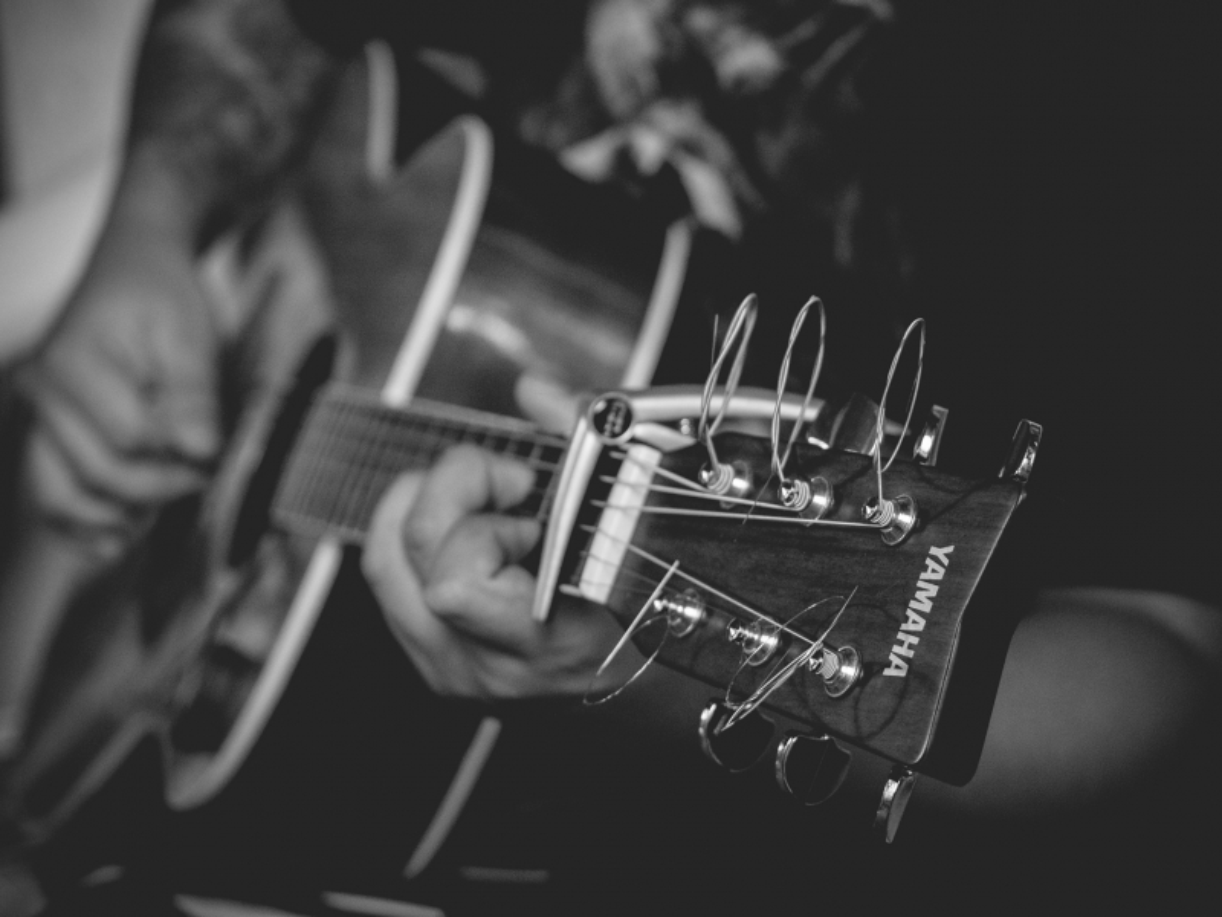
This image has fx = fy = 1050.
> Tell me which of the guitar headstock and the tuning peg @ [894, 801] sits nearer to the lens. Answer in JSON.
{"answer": "tuning peg"}
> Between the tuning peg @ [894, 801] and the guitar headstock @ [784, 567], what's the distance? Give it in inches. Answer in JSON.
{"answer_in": 3.6}
